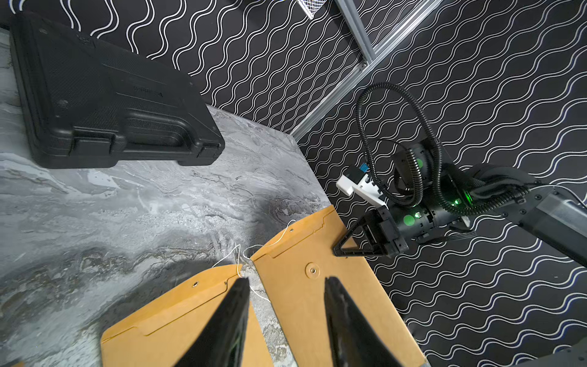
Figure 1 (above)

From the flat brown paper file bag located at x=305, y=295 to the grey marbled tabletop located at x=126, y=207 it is 28 cm.
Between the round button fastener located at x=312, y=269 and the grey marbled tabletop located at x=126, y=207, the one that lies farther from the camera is the round button fastener.
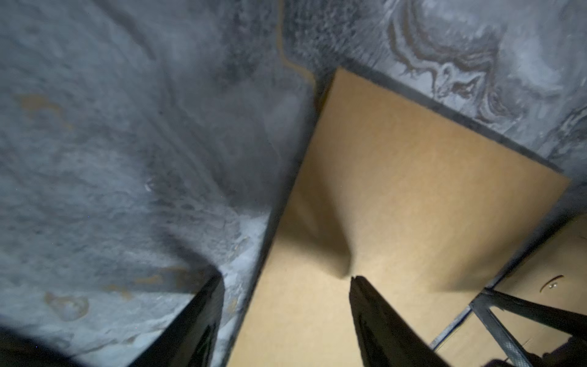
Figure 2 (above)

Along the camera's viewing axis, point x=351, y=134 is 8 cm out.
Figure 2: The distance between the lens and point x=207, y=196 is 8 cm.
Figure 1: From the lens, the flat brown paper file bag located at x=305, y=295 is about 33 cm away.
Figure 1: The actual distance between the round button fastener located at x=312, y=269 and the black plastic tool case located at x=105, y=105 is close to 35 cm.
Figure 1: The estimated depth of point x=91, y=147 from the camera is 23 cm.
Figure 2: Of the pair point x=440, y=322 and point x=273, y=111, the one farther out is point x=440, y=322.
